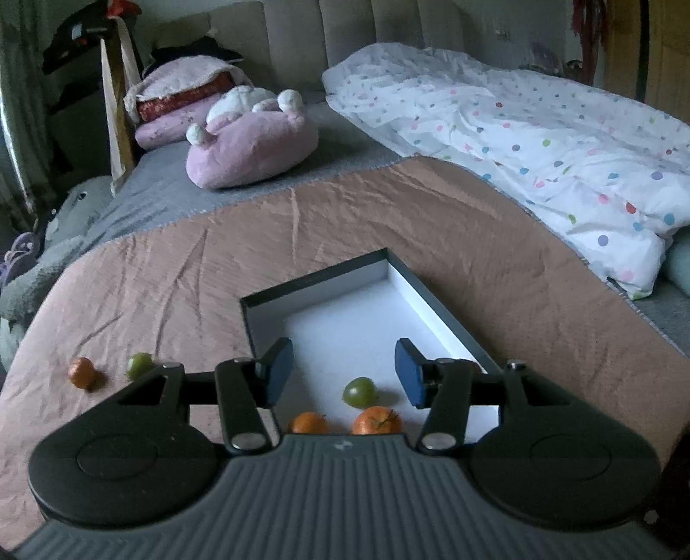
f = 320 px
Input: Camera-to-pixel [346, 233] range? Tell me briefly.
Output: Depth: 46.5 centimeters.
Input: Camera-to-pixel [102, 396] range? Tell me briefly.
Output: Depth: 27.6 centimeters.
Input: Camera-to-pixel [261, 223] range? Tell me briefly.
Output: Depth: 50.3 centimeters.
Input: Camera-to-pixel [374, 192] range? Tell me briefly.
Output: Depth: 54.0 centimeters.
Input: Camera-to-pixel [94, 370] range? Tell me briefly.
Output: Depth: 29.3 centimeters.
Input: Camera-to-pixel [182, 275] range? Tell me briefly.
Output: Depth: 42.4 centimeters.
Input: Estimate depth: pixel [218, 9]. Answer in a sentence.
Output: It's roughly 127.3 centimeters from the lens.
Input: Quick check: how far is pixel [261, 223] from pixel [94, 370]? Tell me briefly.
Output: approx 33.7 centimeters
